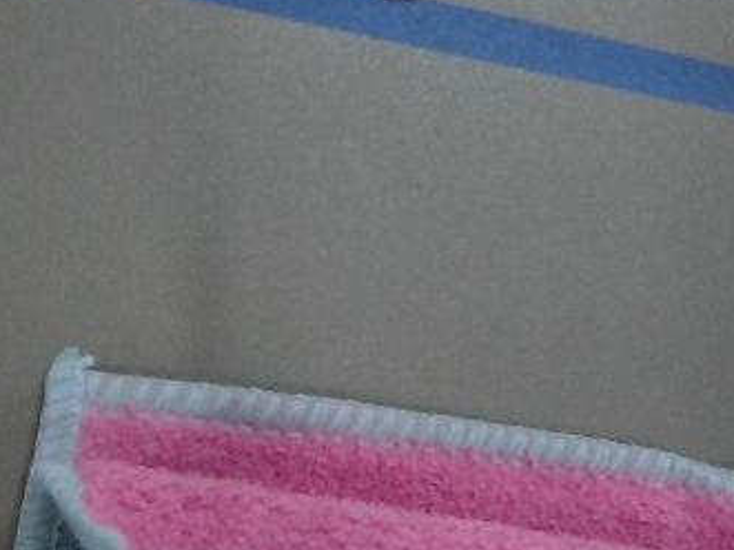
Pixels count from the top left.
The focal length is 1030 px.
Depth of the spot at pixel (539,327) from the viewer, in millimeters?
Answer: 197mm
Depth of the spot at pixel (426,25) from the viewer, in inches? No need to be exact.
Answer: 8in
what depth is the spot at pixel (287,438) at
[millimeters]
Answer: 175mm
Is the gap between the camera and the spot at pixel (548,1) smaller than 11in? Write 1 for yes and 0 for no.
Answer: 1
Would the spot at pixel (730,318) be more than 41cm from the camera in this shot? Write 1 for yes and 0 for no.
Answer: 0
